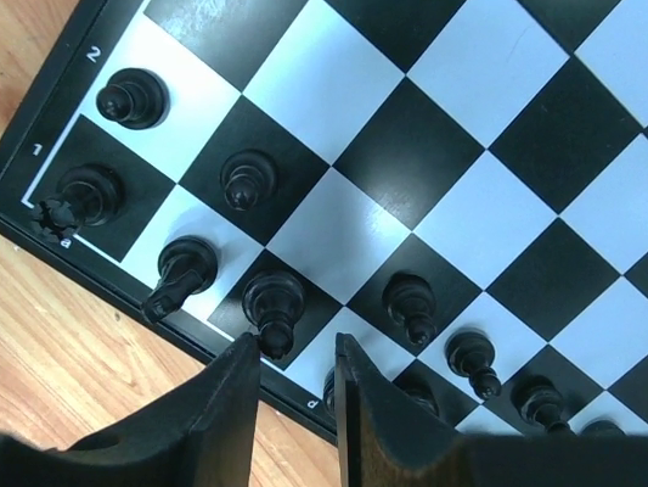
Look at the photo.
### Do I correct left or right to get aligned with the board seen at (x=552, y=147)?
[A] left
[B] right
B

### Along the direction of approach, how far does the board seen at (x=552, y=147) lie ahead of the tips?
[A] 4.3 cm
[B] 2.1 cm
A

